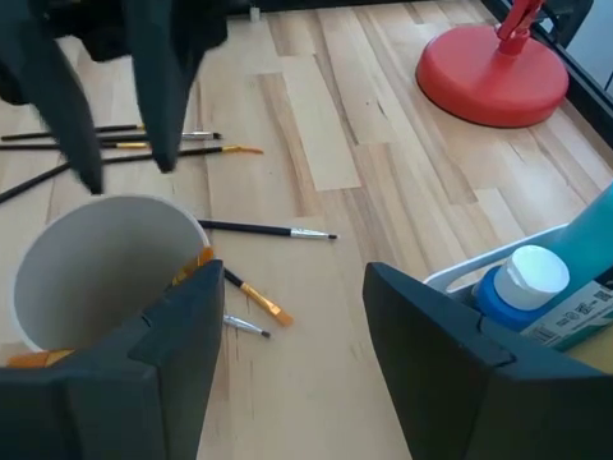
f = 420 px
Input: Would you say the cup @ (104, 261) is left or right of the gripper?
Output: Left.
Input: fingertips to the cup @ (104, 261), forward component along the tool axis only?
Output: Roughly 0.103 m.
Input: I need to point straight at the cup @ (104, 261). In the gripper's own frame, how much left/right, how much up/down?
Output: Left 0.094 m and down 0.036 m.
